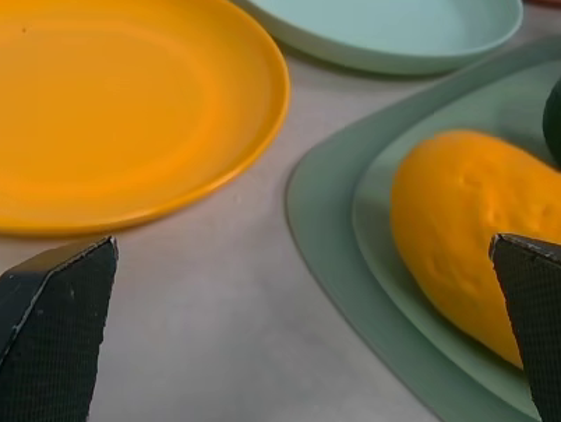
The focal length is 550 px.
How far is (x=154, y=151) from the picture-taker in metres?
0.230

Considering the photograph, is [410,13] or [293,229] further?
[410,13]

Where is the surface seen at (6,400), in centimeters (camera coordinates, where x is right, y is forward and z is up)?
(-3.1, 6.1, -2.1)

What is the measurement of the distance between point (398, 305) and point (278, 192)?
0.067 m

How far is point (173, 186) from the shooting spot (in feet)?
0.711

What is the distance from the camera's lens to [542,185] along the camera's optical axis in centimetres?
16.6

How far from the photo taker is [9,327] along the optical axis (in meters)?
0.064

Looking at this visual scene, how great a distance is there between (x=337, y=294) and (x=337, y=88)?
12.7cm

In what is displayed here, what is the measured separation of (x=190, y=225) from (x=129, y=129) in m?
0.060

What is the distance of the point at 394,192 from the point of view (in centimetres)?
18.1

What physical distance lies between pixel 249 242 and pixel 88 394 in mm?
127

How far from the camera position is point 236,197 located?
0.223 m

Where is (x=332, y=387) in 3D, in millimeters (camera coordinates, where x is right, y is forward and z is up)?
(17, 176, -56)

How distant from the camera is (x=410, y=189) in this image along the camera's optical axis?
0.577ft

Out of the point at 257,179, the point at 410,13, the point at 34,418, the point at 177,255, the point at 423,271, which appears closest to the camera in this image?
the point at 34,418

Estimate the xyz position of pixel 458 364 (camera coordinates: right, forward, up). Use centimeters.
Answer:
(5.9, 18.4, -5.0)

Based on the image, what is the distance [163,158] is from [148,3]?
0.398 ft

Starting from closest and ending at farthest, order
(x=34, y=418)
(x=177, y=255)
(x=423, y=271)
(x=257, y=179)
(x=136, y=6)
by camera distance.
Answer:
(x=34, y=418)
(x=423, y=271)
(x=177, y=255)
(x=257, y=179)
(x=136, y=6)

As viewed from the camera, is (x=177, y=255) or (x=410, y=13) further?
(x=410, y=13)

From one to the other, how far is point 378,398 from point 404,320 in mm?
30

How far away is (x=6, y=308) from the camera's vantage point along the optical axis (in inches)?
2.66

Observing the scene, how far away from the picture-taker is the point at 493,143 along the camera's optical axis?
7.13 inches
